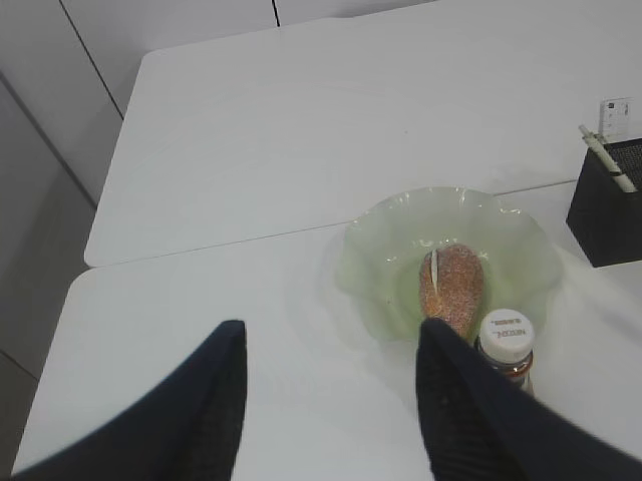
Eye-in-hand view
Input: What's the camera depth reading for the surface at <301, 196>?
A. 67.7 centimetres
B. 39.4 centimetres
Output: A. 67.7 centimetres
Input: Which sits closer to the camera, the surface at <566, 53> or the surface at <298, 353>, in this frame?
A. the surface at <566, 53>
B. the surface at <298, 353>
Output: B. the surface at <298, 353>
Input: distance camera the surface at <155, 56>
A. 11.6 centimetres
B. 24.2 centimetres
C. 50.6 centimetres
D. 105.9 centimetres
Output: D. 105.9 centimetres
Input: Is the surface at <626, 147> nearer to the point the photo was taken from than the surface at <68, 153>?
A. Yes
B. No
Output: A. Yes
Input: How distant is the surface at <626, 147> from the surface at <68, 153>?
A. 118.4 centimetres
B. 192.8 centimetres
C. 313.8 centimetres
D. 510.9 centimetres
Output: A. 118.4 centimetres
Input: If I drew a straight line from the surface at <566, 53> to the surface at <346, 74>, how long would it be?
A. 73.1 centimetres
B. 51.5 centimetres
C. 36.3 centimetres
D. 103.7 centimetres
Output: C. 36.3 centimetres
Input: Find the depth of the surface at <346, 74>.
A. 45.1 centimetres
B. 88.4 centimetres
C. 23.0 centimetres
Output: B. 88.4 centimetres
Input: Please estimate how far the surface at <301, 196> lies from the surface at <155, 56>.
A. 37.6 centimetres
B. 59.6 centimetres
Output: B. 59.6 centimetres
